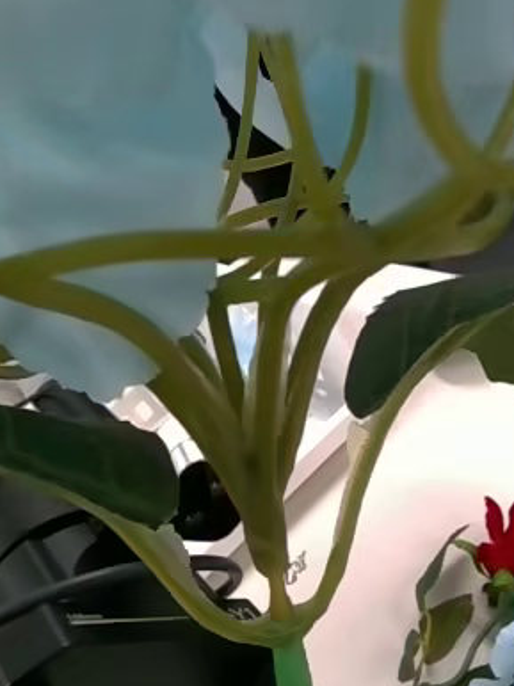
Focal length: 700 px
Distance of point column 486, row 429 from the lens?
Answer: 0.557m.
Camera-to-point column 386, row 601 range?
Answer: 0.475m.
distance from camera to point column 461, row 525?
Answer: 0.495m.
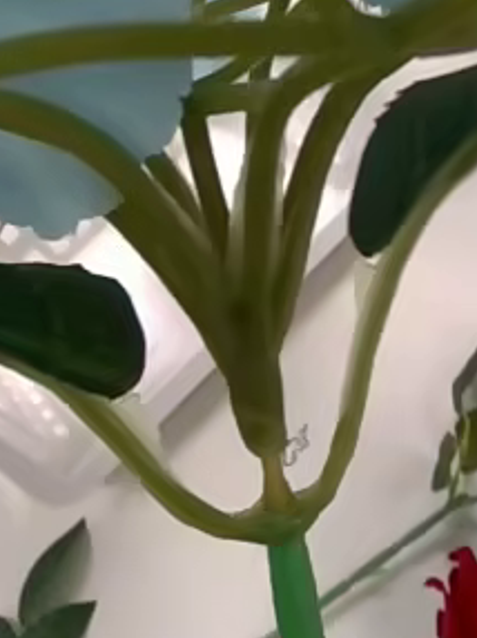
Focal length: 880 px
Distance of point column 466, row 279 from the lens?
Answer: 0.568m.
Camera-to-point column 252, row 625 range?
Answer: 0.496m.
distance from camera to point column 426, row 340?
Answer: 0.555m.
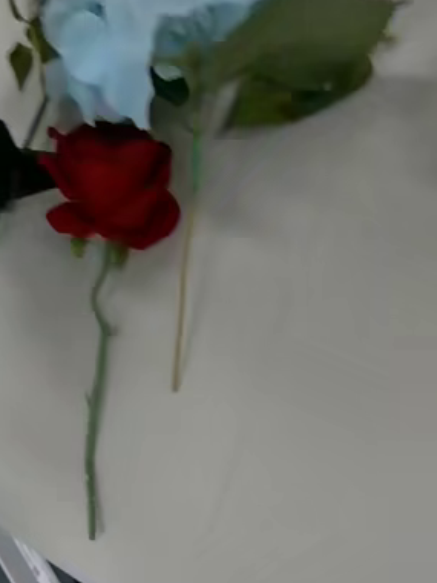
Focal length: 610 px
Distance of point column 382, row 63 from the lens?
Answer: 0.354m.
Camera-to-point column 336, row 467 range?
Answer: 0.374m.
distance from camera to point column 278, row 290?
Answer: 0.387m.
